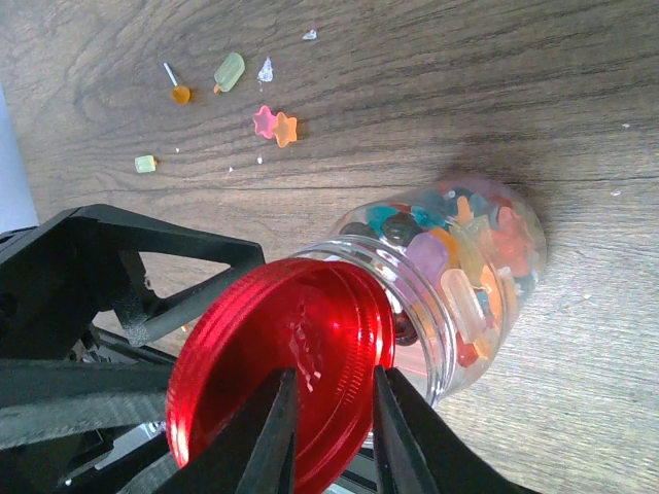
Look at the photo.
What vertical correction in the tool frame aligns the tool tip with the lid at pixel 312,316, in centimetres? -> Up by 0.9 centimetres
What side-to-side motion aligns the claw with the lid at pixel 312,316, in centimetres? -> Left by 0.6 centimetres
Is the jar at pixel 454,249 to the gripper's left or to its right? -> Right
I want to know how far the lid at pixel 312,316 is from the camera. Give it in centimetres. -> 10.8 centimetres
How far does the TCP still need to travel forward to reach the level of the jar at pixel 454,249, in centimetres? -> 5.6 centimetres
